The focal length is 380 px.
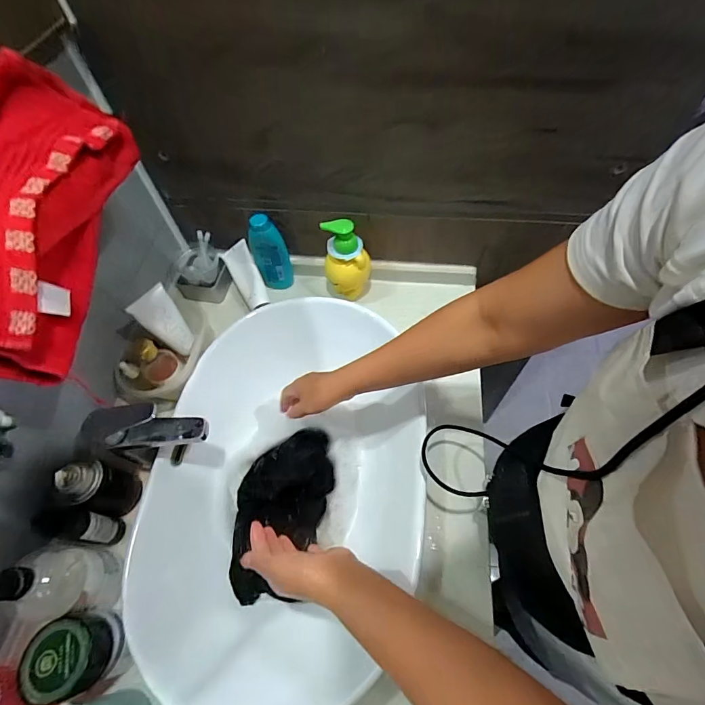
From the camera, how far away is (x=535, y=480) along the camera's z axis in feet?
1.497

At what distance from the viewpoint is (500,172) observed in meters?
0.571

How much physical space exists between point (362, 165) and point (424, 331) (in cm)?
32.2

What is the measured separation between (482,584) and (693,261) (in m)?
0.467

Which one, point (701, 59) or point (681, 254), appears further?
point (701, 59)

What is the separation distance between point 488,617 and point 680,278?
0.457 meters

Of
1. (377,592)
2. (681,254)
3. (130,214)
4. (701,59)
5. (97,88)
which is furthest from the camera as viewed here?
(130,214)

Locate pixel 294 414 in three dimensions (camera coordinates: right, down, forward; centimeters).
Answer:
(-8.6, 9.2, 56.9)

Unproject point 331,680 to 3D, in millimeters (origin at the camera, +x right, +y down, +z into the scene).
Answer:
(-25, 380, 441)

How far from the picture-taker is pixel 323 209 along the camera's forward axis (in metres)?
0.674

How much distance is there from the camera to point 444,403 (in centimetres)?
64.9

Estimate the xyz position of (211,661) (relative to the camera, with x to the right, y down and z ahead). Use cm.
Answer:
(-17.3, 37.7, 46.6)

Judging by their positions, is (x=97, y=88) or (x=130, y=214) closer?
(x=97, y=88)

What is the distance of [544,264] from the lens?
13.02 inches

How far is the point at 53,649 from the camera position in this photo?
1.329 feet

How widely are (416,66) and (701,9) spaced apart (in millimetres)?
284

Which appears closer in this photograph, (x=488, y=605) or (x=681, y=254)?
(x=681, y=254)

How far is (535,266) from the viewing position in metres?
0.341

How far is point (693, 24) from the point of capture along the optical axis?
1.280ft

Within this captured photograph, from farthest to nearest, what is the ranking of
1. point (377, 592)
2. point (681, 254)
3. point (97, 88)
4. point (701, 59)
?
point (97, 88) > point (701, 59) > point (377, 592) > point (681, 254)

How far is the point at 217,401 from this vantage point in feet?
2.174

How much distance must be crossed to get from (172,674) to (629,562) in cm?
49.6

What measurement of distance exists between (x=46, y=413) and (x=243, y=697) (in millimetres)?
427
